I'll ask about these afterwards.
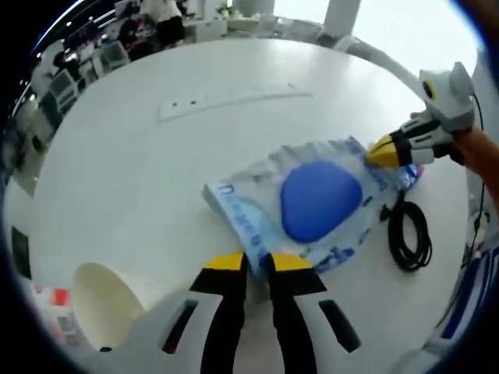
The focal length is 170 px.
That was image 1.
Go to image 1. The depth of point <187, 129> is 8.1 in.
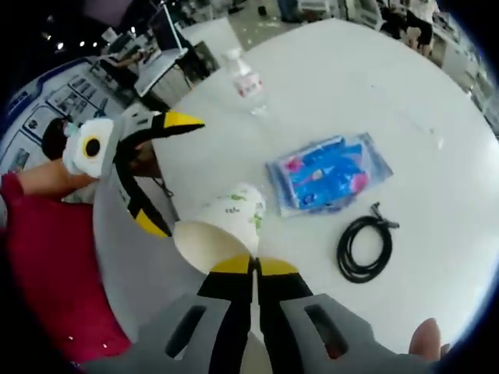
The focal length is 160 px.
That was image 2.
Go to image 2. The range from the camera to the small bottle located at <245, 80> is 11.2 in.
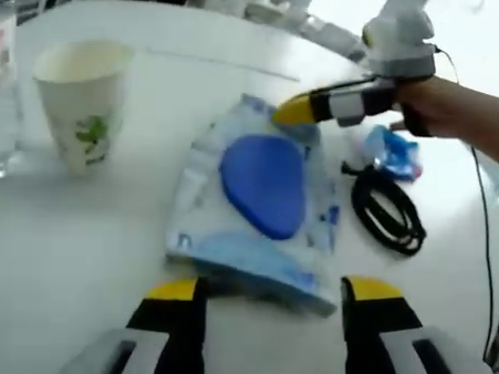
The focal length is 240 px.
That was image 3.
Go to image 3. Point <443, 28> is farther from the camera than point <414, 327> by 52.7 in.
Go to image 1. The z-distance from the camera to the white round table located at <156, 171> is 6.6 in.
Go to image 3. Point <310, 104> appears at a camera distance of 8.7 in.
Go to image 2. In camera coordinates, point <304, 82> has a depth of 14.5 in.
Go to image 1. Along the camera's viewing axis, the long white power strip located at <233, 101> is 9.7 in out.
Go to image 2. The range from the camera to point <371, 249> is 8.1 in.
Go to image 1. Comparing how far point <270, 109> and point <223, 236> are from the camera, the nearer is point <223, 236>.
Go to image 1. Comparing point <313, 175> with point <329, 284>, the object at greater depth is point <313, 175>.
